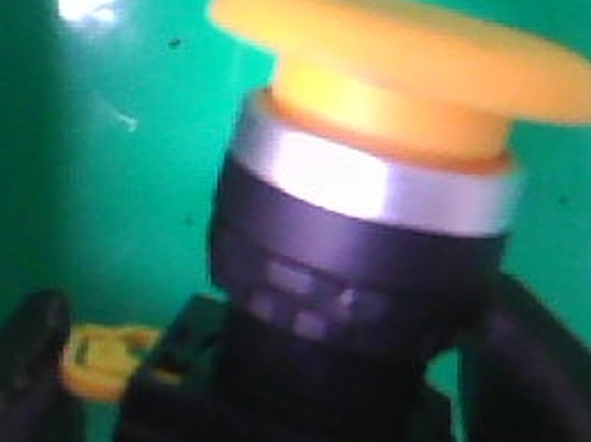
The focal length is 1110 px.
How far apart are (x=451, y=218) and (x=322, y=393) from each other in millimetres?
19

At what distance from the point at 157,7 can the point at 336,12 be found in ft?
0.24

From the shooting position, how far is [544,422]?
0.09m

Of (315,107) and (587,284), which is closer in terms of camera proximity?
(315,107)

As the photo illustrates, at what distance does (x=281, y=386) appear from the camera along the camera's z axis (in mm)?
101

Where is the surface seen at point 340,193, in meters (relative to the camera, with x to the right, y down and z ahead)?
(0.004, -0.002, 0.097)

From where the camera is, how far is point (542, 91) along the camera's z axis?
101 mm

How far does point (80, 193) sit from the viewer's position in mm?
174

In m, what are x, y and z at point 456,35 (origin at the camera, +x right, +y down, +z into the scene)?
(0.014, -0.017, 0.099)

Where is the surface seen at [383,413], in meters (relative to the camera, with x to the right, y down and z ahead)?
(0.008, 0.017, 0.104)

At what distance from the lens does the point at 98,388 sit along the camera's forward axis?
94 millimetres

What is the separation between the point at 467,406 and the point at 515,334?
1.6 centimetres

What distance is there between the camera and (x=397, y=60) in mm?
97

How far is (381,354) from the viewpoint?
0.10 meters

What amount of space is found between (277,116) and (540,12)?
0.276ft

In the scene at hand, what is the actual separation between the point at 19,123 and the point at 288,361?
0.09 meters

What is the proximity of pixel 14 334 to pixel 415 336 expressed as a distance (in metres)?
0.04

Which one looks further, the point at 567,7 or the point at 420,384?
the point at 567,7

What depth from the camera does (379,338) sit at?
0.10 metres

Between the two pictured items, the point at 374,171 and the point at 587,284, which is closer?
the point at 374,171

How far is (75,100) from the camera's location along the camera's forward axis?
17.0cm
